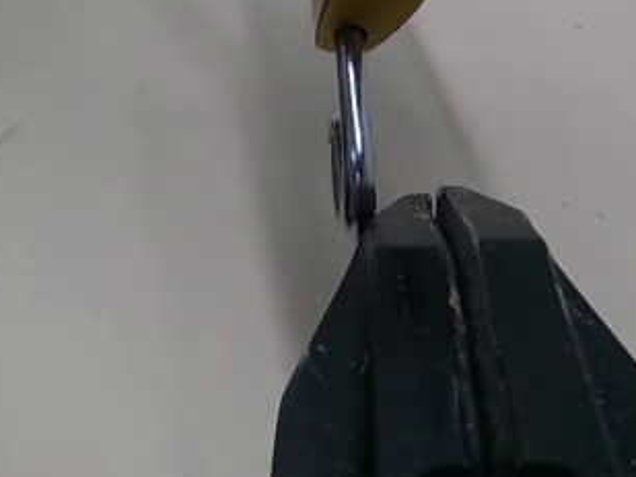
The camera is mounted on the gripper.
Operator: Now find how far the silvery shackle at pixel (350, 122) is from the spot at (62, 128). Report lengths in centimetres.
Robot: 19.4cm.
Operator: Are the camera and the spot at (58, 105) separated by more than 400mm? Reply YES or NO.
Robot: NO.
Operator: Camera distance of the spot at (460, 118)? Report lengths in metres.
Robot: 0.297m.
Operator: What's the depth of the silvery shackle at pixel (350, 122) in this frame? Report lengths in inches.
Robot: 4.2in.
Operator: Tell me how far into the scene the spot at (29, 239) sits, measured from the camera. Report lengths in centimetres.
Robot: 25.4cm.
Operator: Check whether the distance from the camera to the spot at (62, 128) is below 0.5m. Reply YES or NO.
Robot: YES.
